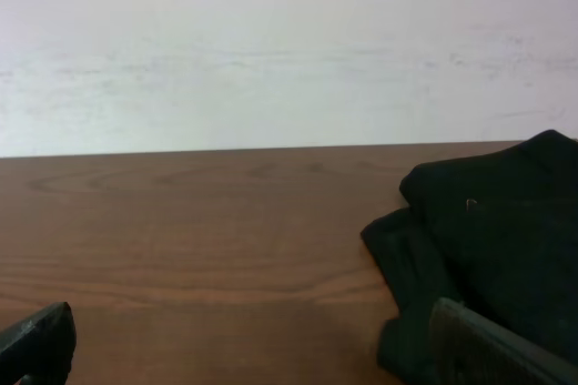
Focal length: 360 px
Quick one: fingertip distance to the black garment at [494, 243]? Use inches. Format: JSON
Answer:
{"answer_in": 11.1}
